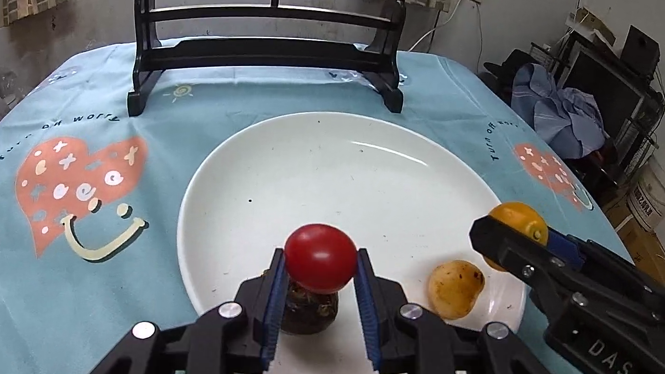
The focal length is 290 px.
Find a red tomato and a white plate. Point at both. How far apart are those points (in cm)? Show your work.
Red tomato: pixel (320, 254), depth ≈ 10.7 cm
White plate: pixel (407, 201), depth ≈ 24.9 cm
Difference across the image ≈ 7.8 cm
Depth difference = 24.9 − 10.7 = 14.2 cm
Distance = √(difference across the image² + depth difference²) = √(7.8² + 14.2²) = 16.2 cm
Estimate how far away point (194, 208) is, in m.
0.174
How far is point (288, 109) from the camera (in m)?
0.328
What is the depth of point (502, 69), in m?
0.978
